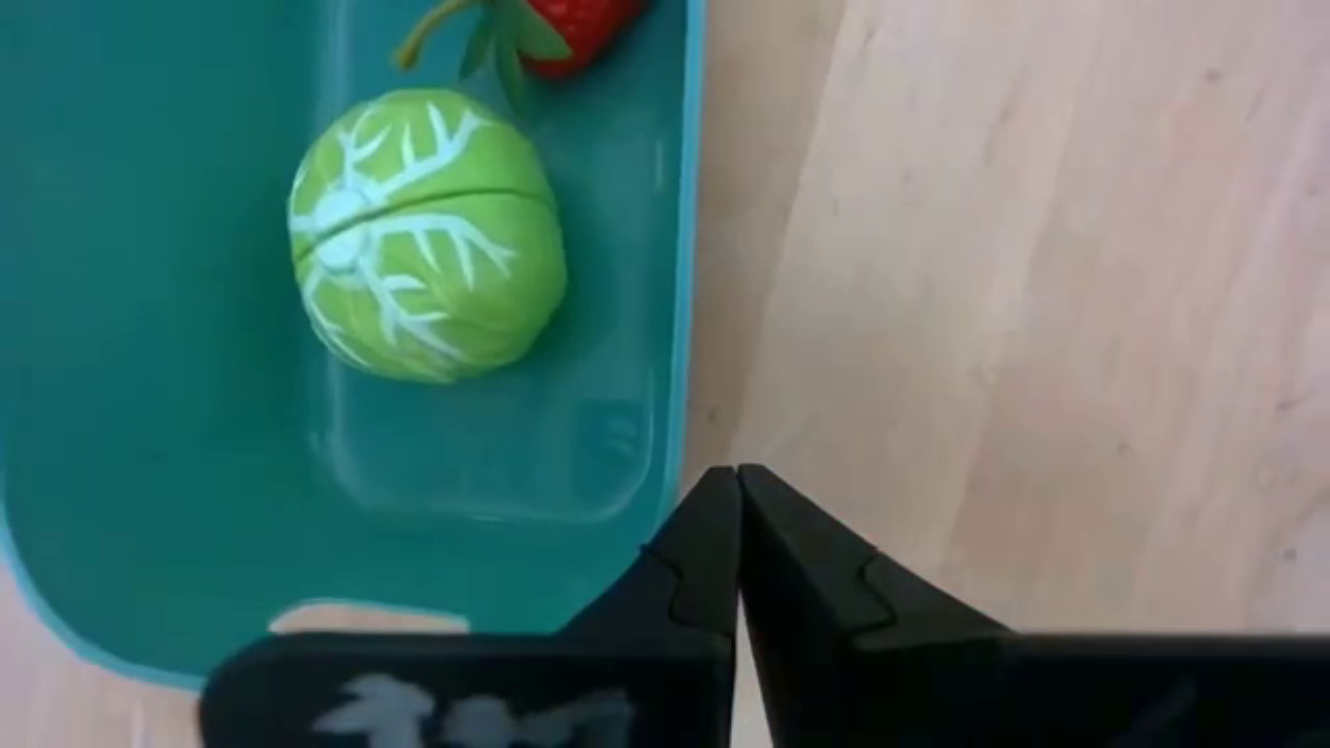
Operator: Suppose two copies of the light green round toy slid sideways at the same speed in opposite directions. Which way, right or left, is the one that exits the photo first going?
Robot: left
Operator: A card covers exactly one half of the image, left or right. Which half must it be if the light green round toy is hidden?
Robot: left
